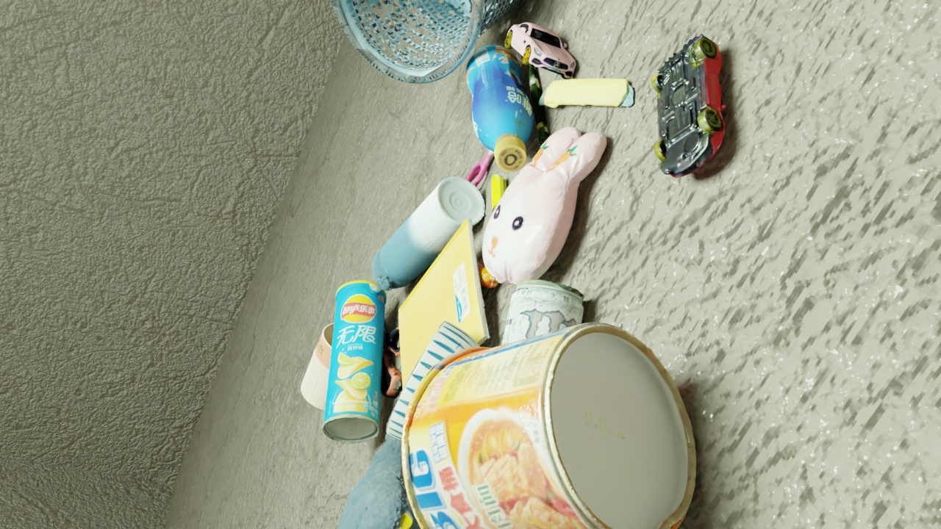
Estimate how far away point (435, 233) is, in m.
0.820
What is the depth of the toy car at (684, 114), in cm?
46.8
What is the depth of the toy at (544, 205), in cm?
61.3
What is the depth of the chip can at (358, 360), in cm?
88.3
